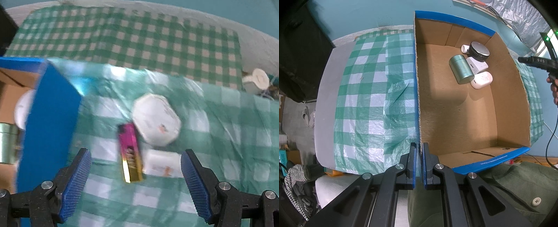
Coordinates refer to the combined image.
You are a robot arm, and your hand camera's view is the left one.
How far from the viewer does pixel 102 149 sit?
0.746 feet

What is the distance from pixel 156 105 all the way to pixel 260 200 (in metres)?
0.172

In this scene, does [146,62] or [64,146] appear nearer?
[64,146]

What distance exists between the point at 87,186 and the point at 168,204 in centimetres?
11.7

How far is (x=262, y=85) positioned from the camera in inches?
28.32

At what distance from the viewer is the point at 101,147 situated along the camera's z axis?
0.228 meters

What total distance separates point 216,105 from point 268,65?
0.910 metres

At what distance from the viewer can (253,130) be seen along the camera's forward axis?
8.94 inches

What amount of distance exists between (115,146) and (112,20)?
634mm

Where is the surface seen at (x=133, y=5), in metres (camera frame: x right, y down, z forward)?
(-0.028, -0.494, 0.662)

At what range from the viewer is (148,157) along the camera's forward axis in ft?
0.642

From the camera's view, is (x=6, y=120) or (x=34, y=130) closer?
(x=34, y=130)

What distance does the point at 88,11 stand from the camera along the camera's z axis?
69.1 centimetres

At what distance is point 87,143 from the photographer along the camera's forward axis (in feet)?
0.752

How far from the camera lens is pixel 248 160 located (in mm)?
217

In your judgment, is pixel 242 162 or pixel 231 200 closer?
pixel 231 200

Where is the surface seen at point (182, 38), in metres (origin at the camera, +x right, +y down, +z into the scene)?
(0.186, -0.319, 0.655)

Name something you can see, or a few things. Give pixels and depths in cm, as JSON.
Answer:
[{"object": "small white box", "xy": [163, 164], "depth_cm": 19.2}, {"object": "round white case", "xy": [156, 120], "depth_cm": 21.5}]
